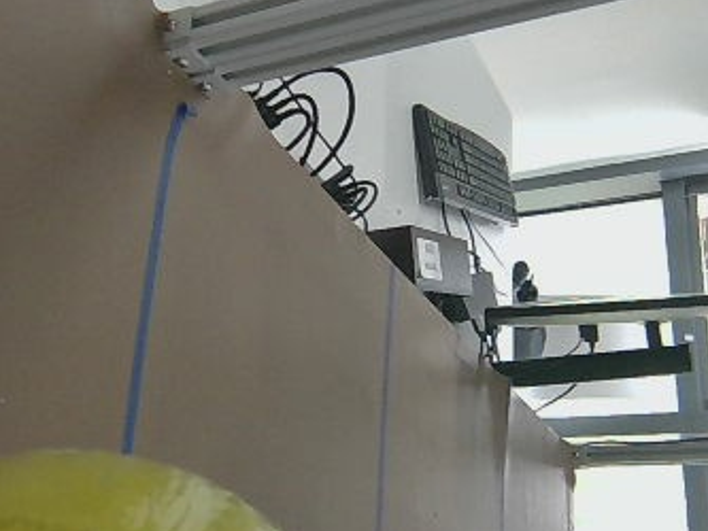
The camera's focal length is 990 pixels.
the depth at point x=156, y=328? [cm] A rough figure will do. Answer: Around 61 cm
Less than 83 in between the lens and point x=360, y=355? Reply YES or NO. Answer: YES
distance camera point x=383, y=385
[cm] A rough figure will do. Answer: Around 92 cm
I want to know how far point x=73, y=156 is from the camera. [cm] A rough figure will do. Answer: Around 57 cm
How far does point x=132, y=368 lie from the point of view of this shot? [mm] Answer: Around 585 mm
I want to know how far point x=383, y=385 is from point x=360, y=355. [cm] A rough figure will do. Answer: Around 5 cm
